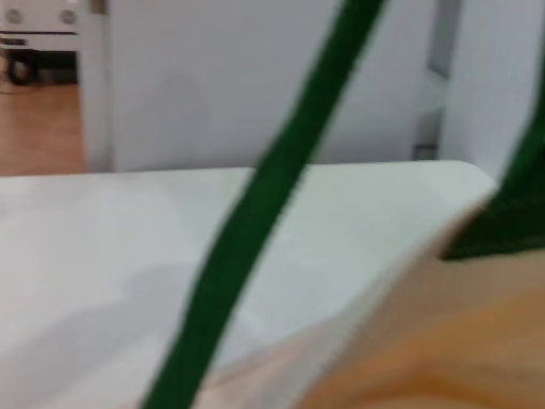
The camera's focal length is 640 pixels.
[request] In this image, which is closer: the spot at [397, 95] or the spot at [93, 352]?
[reply] The spot at [93, 352].
[request] What distance separates the spot at [208, 22] from the camera? Round it. Spell it out.
[reply] Twenty-eight inches.
[request] how far apart the spot at [53, 372] and the spot at [196, 52]
Round it. Spell it out.
[reply] Sixteen inches.
